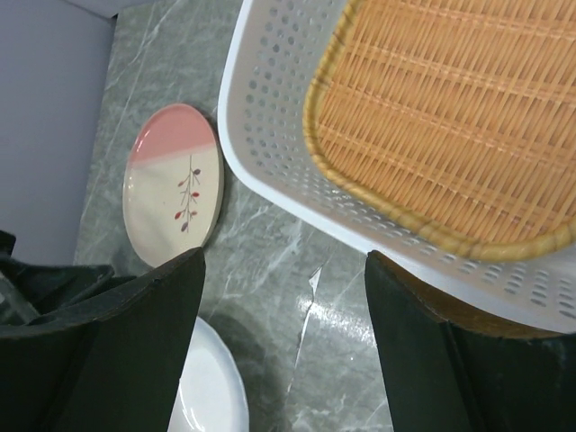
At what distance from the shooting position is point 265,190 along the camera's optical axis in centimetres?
24.4

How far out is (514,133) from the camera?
201 millimetres

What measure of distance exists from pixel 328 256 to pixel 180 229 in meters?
0.208

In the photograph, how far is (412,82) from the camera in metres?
0.237

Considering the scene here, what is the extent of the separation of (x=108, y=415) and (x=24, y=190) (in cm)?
65.6

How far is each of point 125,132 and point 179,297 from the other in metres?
0.508

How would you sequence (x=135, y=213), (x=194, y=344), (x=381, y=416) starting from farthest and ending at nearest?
(x=135, y=213) > (x=194, y=344) > (x=381, y=416)

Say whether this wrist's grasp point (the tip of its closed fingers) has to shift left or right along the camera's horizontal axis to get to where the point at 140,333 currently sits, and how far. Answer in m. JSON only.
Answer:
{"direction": "left", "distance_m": 0.034}

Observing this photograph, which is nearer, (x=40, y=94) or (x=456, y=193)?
(x=456, y=193)

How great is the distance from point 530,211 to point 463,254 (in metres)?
0.041

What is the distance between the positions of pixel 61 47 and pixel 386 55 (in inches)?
23.00

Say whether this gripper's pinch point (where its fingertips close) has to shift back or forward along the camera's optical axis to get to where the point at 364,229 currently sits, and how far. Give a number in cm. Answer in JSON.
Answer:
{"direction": "forward", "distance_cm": 6.1}

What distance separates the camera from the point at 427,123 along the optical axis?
230mm

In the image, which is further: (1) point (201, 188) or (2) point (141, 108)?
(2) point (141, 108)

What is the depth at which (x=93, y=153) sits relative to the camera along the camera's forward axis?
2.009 ft

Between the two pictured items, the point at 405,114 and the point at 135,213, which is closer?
the point at 405,114

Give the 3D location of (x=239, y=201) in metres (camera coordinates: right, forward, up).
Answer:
(-0.060, 0.384, 0.014)

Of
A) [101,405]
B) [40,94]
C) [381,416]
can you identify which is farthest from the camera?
[40,94]

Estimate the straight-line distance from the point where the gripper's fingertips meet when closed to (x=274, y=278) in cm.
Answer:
20.5

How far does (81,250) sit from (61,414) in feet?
2.124

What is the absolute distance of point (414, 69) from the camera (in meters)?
0.237

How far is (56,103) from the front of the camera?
59.0 centimetres

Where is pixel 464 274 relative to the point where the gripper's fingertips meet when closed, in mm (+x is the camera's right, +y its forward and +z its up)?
(91, 28, -12)

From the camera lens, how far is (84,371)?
6.6cm

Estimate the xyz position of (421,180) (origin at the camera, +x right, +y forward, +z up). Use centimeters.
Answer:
(8.1, 22.4, 2.1)

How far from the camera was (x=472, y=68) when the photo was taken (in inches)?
8.68

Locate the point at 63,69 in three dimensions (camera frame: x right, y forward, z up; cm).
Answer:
(-38.8, 58.6, 24.2)
